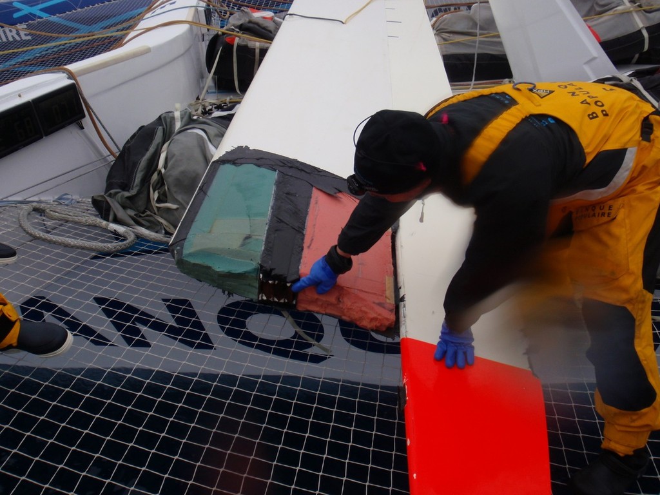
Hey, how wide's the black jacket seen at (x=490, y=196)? Around 0.51 meters, I'd say.
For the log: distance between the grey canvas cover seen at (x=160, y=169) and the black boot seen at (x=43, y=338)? Just about 1.17 meters.
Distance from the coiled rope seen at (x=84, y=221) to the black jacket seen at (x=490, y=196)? roughly 1.88 meters
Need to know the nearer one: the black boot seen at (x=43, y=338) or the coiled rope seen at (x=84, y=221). The black boot, I think.
